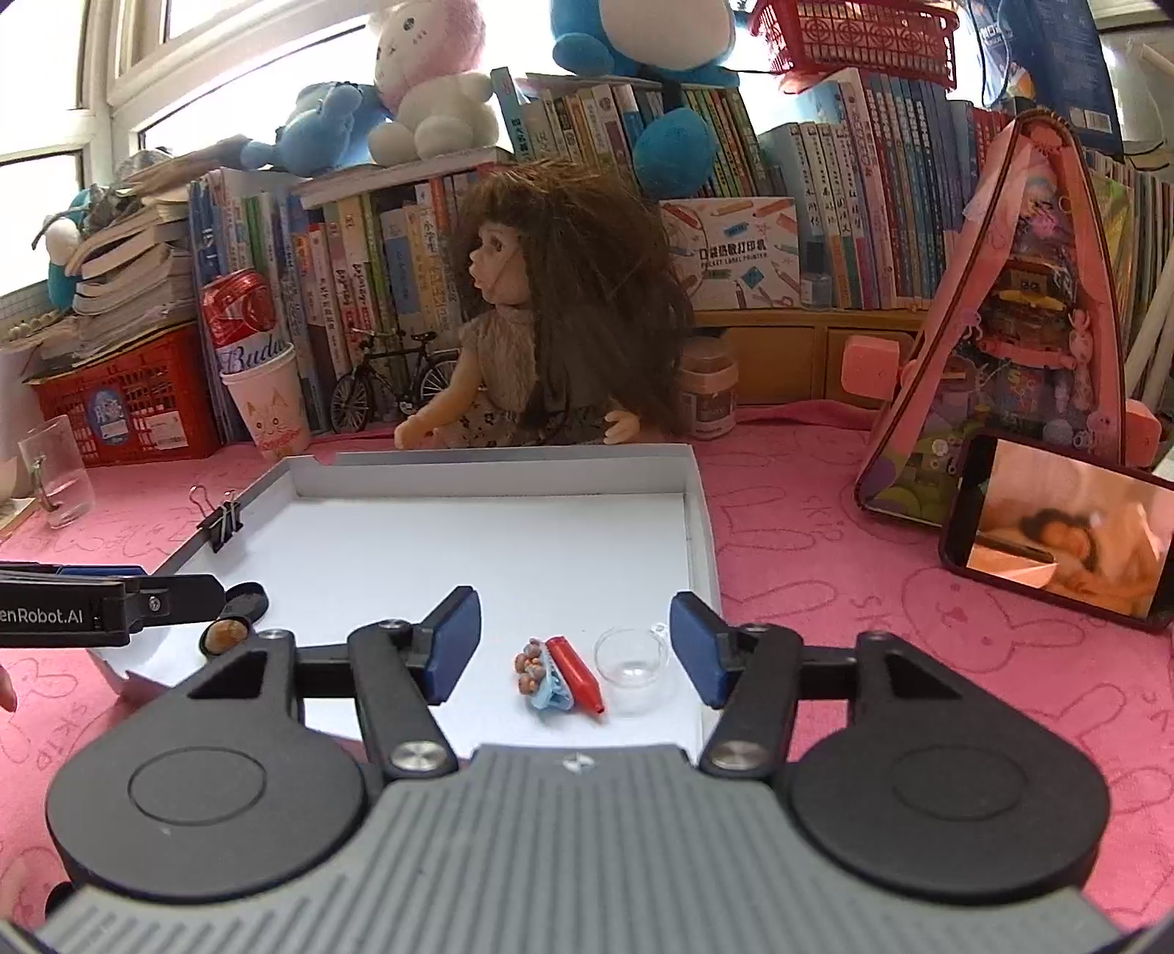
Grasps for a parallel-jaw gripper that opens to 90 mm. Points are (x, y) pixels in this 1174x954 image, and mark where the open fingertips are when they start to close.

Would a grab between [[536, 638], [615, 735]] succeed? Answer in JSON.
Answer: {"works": true}

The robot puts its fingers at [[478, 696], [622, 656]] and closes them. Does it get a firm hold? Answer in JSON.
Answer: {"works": true}

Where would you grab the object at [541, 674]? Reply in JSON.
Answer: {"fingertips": [[501, 711], [610, 666]]}

